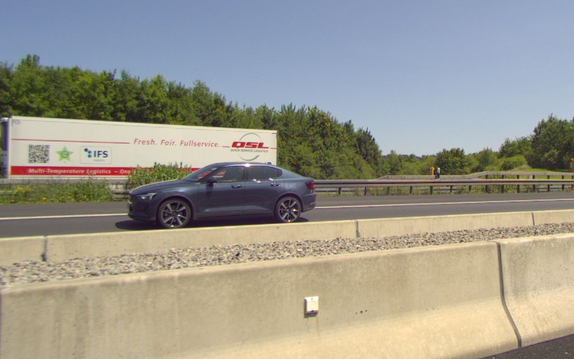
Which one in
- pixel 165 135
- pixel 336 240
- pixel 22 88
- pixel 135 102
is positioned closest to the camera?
pixel 336 240

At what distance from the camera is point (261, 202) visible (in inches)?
459

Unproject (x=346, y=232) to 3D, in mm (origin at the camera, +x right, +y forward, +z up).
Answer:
(783, 6122, -674)

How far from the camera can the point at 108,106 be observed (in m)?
49.6

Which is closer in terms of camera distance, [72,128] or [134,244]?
[134,244]

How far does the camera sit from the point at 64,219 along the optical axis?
11.9 meters

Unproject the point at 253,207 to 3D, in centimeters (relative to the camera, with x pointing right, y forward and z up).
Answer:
(-77, 1156, -64)

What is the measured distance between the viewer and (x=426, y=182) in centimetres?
2566

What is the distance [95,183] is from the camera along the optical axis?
1864cm

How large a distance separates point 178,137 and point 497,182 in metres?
18.1

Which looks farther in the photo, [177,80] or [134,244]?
[177,80]

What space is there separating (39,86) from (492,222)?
52.0 m

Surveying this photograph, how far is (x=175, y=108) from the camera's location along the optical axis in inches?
2154

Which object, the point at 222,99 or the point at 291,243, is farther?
the point at 222,99

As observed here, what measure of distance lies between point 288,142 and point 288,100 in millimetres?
41112

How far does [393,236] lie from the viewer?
6.06m

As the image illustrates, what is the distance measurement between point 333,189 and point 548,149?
74520 mm

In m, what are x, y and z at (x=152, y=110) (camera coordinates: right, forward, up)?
(-14.40, 52.88, 7.21)

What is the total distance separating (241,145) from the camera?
2821cm

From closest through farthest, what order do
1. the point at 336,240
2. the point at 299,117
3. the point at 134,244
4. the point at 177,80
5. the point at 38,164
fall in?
the point at 134,244 < the point at 336,240 < the point at 38,164 < the point at 177,80 < the point at 299,117

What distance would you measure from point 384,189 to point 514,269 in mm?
18502

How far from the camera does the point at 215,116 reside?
5686cm

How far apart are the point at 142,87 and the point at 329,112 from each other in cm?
2999
